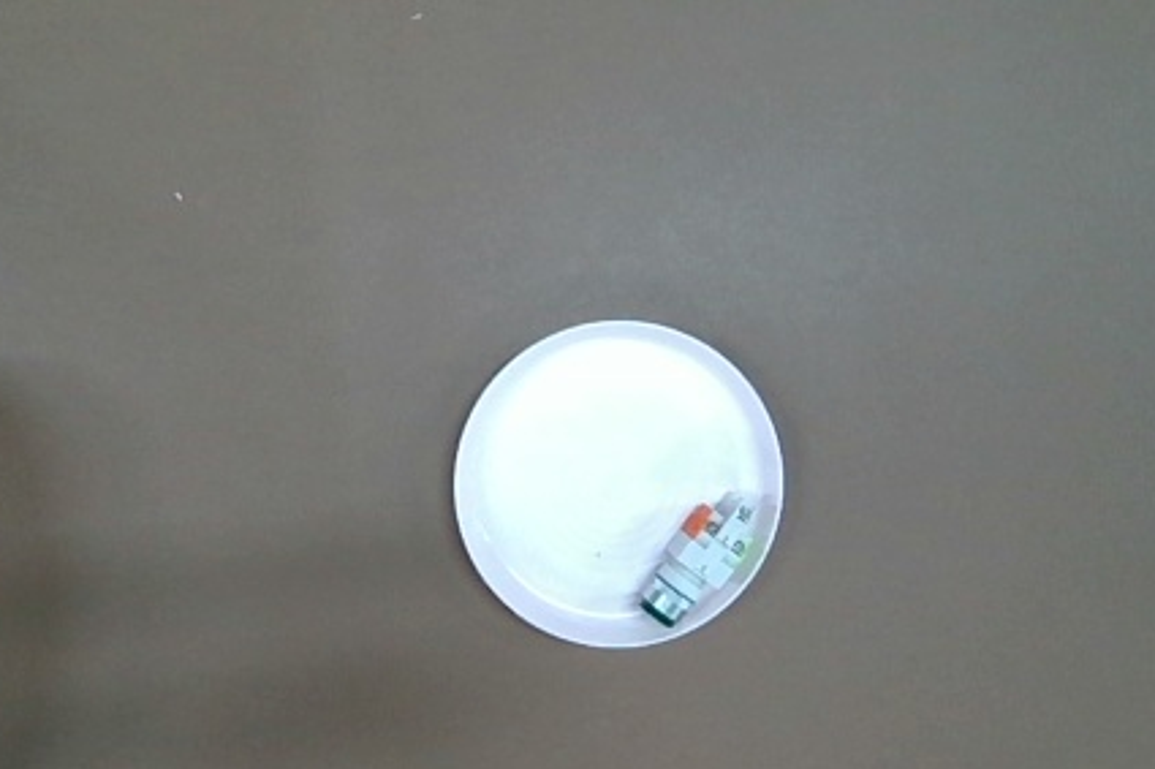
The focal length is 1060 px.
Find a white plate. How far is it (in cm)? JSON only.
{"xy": [618, 427], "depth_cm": 60.1}
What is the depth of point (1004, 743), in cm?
61.8
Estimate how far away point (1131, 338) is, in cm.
59.7
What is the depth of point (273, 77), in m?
0.589
